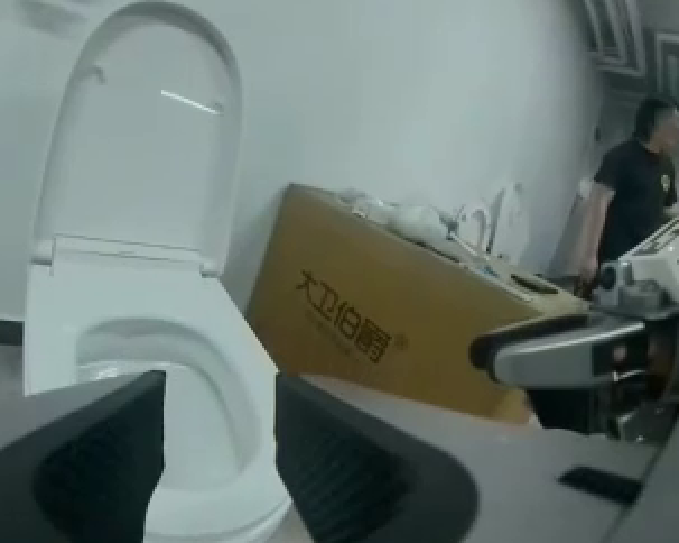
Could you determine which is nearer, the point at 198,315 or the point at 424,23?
the point at 198,315

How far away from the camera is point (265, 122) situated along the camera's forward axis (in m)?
0.915

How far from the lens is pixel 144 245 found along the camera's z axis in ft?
1.933

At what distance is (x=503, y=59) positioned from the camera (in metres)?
1.640

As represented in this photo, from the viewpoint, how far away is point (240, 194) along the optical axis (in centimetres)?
97.1

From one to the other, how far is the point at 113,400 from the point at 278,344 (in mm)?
984

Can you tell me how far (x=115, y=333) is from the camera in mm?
470

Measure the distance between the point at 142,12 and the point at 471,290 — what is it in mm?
813

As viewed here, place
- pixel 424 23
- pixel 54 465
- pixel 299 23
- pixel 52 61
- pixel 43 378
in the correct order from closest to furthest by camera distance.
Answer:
pixel 54 465 < pixel 43 378 < pixel 52 61 < pixel 299 23 < pixel 424 23

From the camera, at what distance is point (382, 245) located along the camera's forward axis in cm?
80.9

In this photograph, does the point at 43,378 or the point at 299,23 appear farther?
the point at 299,23

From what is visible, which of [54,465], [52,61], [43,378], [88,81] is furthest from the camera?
[52,61]

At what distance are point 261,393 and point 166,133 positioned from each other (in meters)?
0.500

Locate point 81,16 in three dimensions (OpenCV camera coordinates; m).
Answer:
(-0.539, -0.573, 0.470)

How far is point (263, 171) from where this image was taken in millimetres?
985

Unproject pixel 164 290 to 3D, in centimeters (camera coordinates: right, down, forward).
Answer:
(-31.1, 4.3, 56.2)

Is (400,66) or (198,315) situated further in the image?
(400,66)

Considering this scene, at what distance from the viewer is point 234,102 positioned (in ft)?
2.042

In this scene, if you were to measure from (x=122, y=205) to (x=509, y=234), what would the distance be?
219.1cm

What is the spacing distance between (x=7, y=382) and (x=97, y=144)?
2.287ft

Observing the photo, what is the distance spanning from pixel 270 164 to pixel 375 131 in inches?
18.10

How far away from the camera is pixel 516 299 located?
0.619m

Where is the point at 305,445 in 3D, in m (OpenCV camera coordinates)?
(-0.008, 0.053, 0.101)
